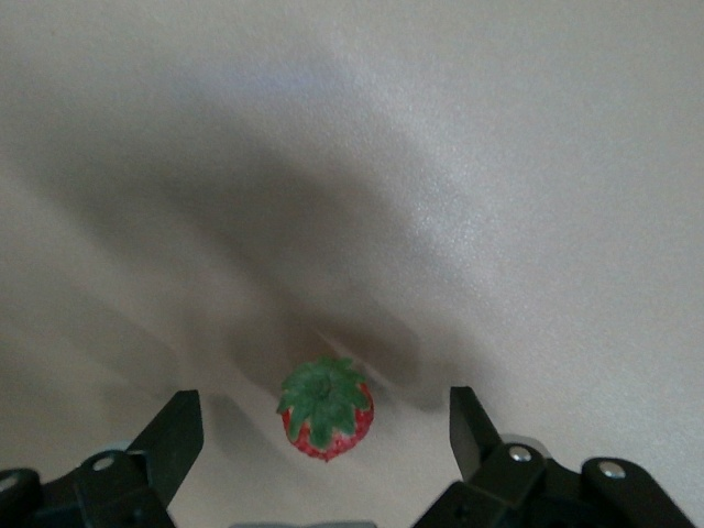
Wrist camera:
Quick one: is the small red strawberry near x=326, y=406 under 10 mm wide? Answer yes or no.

no

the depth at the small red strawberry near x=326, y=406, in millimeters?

Its depth is about 122 mm.

